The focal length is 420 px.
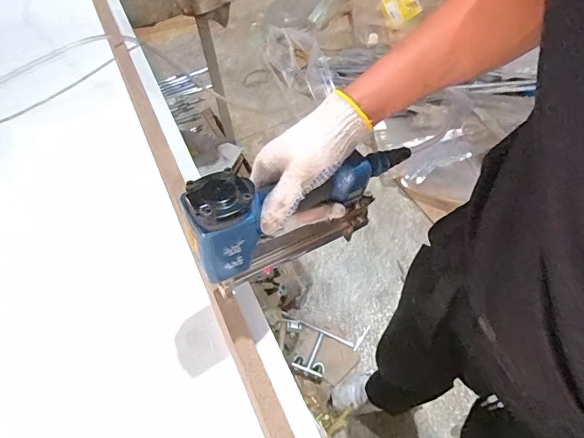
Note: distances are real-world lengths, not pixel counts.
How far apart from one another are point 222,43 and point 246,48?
5.17 inches

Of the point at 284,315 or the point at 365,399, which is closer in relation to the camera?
the point at 365,399

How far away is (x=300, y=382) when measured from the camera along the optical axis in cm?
127.6

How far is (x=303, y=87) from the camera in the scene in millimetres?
1997

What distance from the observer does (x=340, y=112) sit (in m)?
0.40

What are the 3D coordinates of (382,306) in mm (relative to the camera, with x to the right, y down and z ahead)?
(299, 288, 1407)

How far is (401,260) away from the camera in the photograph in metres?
1.50

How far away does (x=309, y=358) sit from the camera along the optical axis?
1.30m

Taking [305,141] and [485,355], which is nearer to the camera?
[305,141]

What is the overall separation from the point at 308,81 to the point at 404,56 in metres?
1.68

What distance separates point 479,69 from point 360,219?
210mm

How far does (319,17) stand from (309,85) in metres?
0.49

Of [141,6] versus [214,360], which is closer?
[214,360]

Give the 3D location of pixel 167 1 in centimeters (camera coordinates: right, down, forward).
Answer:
(-33.6, -58.7, 114.0)

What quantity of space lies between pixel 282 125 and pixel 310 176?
1556 mm

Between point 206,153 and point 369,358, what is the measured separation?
3.116 feet

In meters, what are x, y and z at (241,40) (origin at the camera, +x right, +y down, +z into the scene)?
(-0.261, -0.929, 2.198)

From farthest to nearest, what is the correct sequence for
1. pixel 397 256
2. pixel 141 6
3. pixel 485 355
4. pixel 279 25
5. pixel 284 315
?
pixel 279 25, pixel 397 256, pixel 284 315, pixel 141 6, pixel 485 355

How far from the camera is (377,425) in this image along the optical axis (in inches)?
47.91

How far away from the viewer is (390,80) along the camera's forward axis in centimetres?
40.0

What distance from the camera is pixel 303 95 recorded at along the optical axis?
1.98 meters

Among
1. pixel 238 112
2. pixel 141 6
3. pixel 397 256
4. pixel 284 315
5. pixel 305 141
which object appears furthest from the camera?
pixel 238 112

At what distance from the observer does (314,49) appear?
209.1 cm
